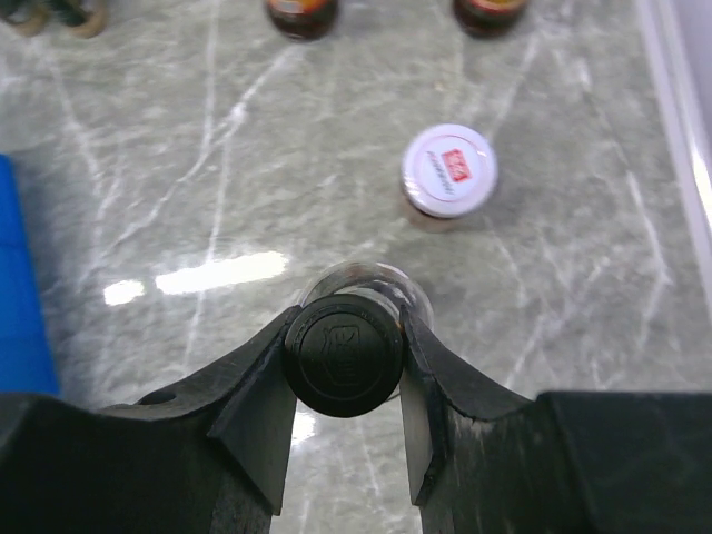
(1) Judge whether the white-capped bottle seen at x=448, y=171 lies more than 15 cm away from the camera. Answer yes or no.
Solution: yes
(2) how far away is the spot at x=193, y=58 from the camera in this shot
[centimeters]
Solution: 39.7 cm
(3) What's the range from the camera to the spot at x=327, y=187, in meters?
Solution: 0.386 m
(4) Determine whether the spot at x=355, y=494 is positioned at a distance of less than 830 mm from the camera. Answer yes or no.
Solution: yes
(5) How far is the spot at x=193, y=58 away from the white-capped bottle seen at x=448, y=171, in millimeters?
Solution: 271 mm
